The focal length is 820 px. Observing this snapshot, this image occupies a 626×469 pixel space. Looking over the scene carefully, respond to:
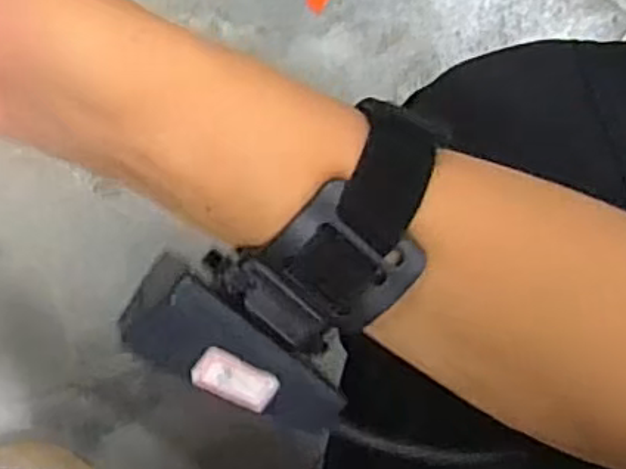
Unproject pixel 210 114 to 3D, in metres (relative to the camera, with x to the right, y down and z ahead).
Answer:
(-0.026, -0.030, 0.207)

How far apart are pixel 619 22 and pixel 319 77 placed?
24.2 cm

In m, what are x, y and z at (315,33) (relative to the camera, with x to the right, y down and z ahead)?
(0.002, -0.155, 0.627)

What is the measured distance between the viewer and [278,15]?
0.62 metres

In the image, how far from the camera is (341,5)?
627 mm

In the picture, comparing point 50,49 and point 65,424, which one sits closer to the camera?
point 50,49

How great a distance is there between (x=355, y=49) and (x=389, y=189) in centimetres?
43.5

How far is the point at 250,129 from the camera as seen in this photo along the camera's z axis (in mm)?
209

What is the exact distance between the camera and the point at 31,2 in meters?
0.19

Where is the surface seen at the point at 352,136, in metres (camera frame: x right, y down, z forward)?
(0.010, -0.026, 0.214)

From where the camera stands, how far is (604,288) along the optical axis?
22.7cm

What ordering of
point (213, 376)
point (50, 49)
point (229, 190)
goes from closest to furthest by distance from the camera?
point (50, 49) < point (229, 190) < point (213, 376)

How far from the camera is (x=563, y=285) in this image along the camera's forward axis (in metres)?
0.23

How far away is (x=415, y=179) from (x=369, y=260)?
0.03 m

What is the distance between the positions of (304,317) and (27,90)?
0.10 m

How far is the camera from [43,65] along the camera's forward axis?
0.20 m

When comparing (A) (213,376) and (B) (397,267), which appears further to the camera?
(A) (213,376)

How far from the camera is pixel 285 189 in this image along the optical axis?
214 millimetres

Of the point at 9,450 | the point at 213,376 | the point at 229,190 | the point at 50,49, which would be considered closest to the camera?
the point at 50,49

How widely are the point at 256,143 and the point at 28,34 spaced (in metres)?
0.06

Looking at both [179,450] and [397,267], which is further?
[179,450]

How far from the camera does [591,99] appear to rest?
29.1cm

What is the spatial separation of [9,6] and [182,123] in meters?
0.05
